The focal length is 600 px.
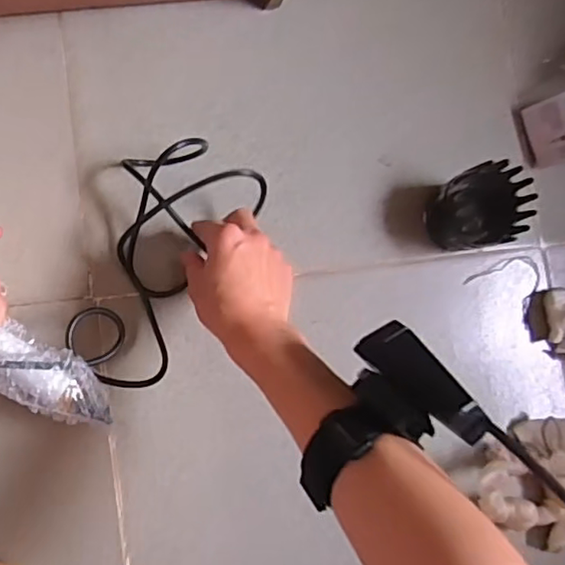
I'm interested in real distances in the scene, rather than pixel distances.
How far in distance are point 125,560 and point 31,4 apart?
0.481m

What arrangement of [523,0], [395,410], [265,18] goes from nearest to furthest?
[395,410] < [265,18] < [523,0]

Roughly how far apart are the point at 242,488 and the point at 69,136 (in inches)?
13.34

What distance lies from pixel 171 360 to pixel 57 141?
216mm

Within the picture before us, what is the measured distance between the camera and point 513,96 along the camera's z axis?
607 millimetres

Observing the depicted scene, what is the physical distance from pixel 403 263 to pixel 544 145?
15.9 cm

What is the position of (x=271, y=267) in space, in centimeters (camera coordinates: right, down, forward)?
(-1.4, -0.9, 42.4)

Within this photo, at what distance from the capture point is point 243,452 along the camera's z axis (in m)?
0.507

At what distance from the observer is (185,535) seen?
49.0 cm

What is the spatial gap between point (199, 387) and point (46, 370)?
14.4 cm

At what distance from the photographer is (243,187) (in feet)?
1.736

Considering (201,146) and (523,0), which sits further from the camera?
(523,0)

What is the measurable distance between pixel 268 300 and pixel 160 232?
14.7 centimetres

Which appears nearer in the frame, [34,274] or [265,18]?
[34,274]

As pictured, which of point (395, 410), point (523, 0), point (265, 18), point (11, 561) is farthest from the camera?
point (523, 0)

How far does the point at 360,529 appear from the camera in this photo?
1.034ft

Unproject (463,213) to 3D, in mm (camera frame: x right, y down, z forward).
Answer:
(133, -54, 533)

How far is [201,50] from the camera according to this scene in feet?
1.756

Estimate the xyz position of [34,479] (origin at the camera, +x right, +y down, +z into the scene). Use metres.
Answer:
(-0.213, 0.170, 0.468)

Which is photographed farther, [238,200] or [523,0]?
[523,0]

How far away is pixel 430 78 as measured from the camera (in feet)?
1.962

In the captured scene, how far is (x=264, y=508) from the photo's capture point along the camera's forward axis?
0.510 metres

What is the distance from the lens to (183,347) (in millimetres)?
501
